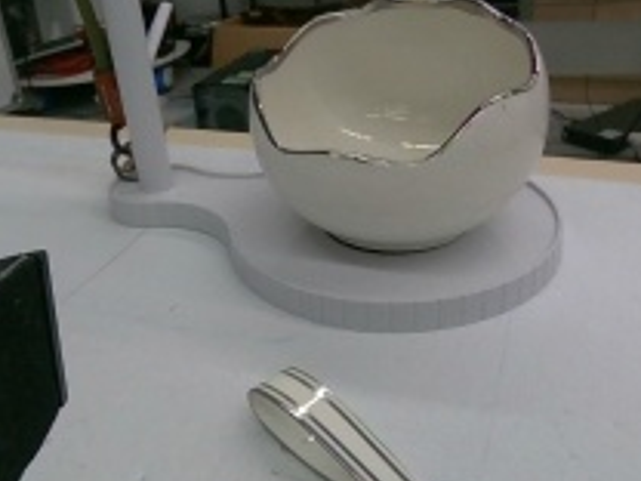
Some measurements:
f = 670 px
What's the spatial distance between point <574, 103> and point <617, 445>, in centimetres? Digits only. 226.4
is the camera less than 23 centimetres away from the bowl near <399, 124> No
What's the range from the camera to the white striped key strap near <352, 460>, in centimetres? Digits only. 20.4
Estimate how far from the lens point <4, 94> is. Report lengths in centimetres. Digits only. 248.5
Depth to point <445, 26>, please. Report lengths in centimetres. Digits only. 32.4
